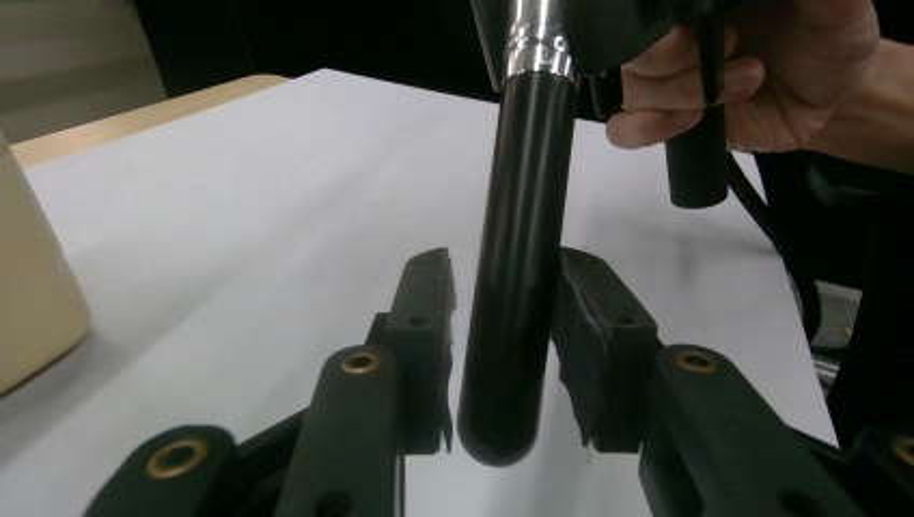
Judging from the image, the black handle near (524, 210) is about 8.1 centimeters long.
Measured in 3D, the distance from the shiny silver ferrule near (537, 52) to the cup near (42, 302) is 20.0 centimeters.
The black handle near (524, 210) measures 1.5 centimeters across.
